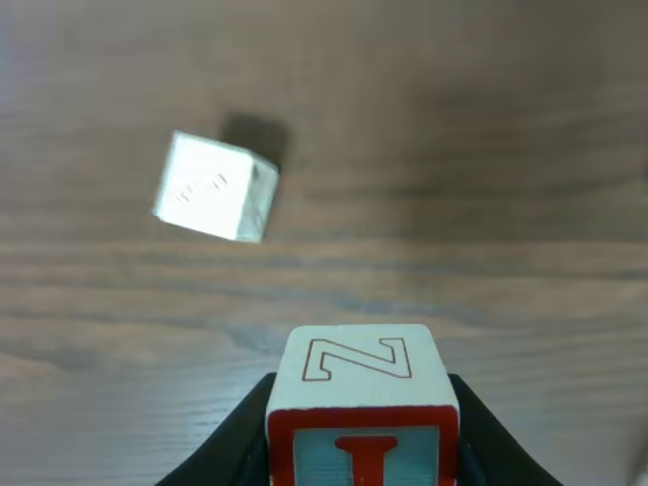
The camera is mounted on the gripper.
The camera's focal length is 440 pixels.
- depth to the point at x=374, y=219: 178mm
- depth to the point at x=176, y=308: 193mm
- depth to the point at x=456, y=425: 68mm
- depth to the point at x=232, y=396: 187mm
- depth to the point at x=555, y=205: 164mm
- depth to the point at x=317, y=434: 66mm
